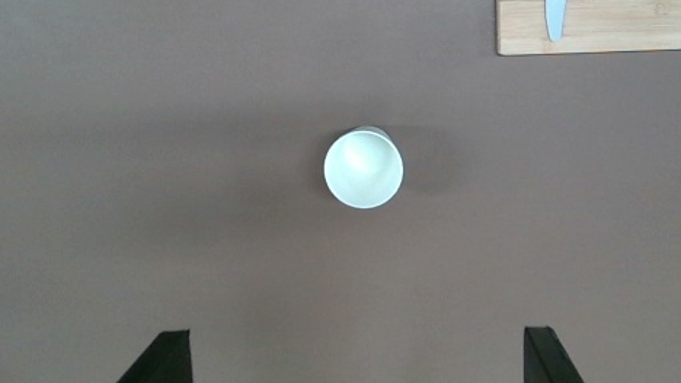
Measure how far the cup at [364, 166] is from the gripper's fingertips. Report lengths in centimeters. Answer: 42.6 cm
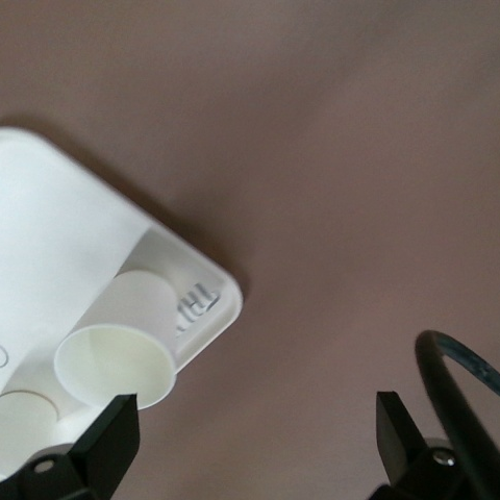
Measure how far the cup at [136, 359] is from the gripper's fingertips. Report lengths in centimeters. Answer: 13.9 cm
